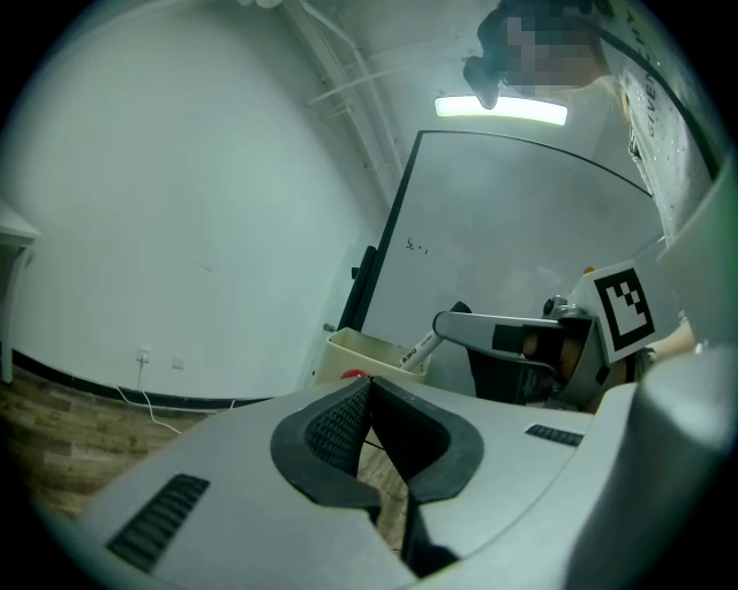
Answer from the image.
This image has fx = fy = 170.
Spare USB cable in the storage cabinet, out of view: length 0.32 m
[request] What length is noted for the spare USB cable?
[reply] 0.32 m
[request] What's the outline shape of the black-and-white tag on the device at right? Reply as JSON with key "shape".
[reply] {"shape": "square"}
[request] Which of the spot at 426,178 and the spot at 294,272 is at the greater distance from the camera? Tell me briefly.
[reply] The spot at 294,272.
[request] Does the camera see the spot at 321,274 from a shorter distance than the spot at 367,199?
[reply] yes
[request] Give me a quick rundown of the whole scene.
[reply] A fisheye view past a gripper with black jaws in a room with pale walls and a wood-look floor. A second gripper device with a black-and-white square tag is on the right, near a pen and a cream container, with a large board behind. A person with a blurred face leans in at the top right.
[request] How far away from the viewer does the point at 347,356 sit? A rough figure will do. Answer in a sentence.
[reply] It's about 0.2 m away.
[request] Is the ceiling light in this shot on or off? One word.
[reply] On
